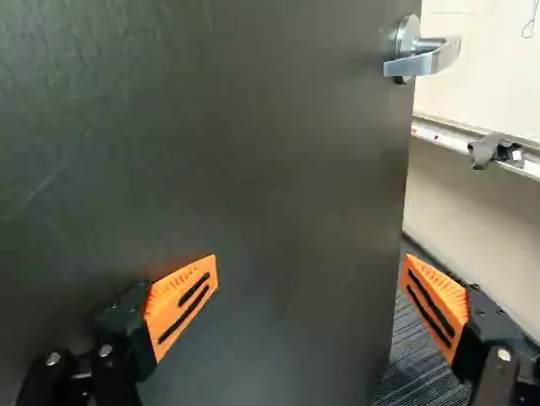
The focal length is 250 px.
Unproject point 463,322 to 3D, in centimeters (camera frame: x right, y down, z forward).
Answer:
(8.8, 5.4, 10.5)

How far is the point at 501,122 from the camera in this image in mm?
634

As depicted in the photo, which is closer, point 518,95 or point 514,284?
point 518,95

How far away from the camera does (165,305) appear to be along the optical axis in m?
0.139

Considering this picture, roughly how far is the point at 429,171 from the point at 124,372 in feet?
4.330

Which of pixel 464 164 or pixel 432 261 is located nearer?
pixel 464 164

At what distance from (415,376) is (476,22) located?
1.115 meters

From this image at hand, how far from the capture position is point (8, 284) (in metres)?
0.132

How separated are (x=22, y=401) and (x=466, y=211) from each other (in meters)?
1.248

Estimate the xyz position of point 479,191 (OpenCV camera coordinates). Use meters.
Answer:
(0.798, -0.044, 0.882)

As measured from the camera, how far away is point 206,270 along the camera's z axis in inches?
6.95

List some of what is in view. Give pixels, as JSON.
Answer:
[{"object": "handle", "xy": [422, 55]}]

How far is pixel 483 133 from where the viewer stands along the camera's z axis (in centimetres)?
67.8

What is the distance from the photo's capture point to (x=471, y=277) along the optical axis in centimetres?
101.1

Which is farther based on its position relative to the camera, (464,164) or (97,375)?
(464,164)

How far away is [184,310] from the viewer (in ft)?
0.524

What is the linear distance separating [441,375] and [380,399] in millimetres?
230

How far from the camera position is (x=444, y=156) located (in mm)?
1012
